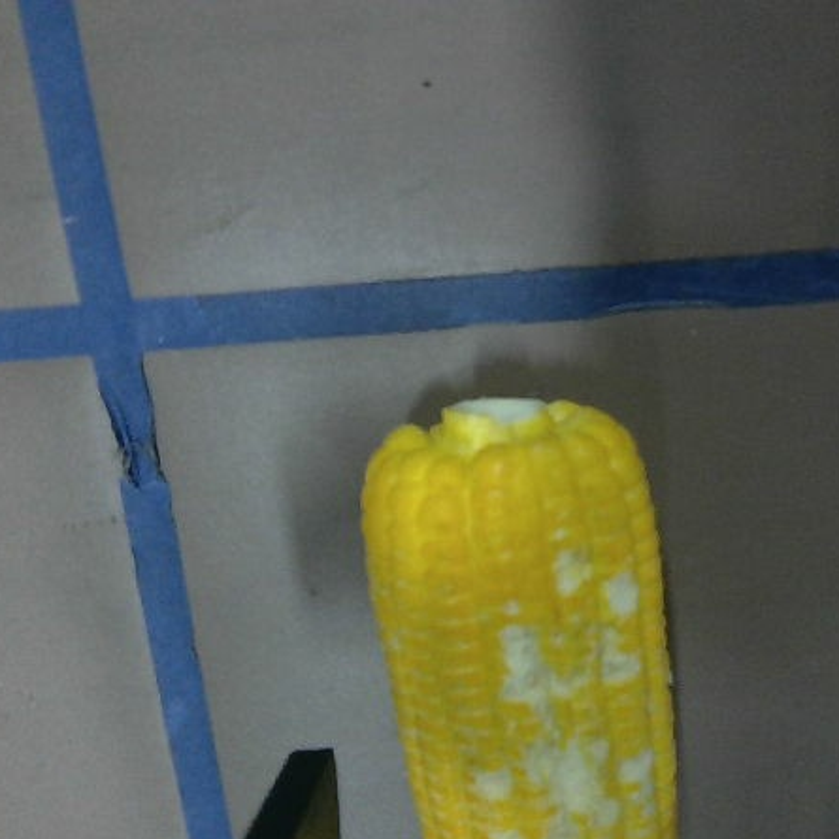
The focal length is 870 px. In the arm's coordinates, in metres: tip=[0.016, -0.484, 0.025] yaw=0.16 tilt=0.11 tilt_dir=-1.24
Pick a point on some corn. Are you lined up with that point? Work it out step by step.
Corn: pixel (511, 532)
Where the gripper would land: (591, 769)
Offset right in the picture: about -0.013 m
Offset up in the picture: about 0.052 m
Picture right, in the arm's axes = (cos(yaw), sin(yaw)) = (cos(0.16), sin(0.16)) = (0.987, 0.159)
Picture up, in the arm's axes = (-sin(yaw), cos(yaw)) = (-0.159, 0.987)
Move = offset right * picture right + offset up * picture up = -0.013 * (0.987, 0.159) + 0.052 * (-0.159, 0.987) = (-0.021, 0.049) m
Goal = tip + move = (0.016, -0.484) + (-0.021, 0.049) = (-0.005, -0.435) m
Distance to move = sqrt((-0.021)^2 + 0.049^2) = 0.053 m
Lined up (within 0.02 m)? 0.053 >= 0.02, so no
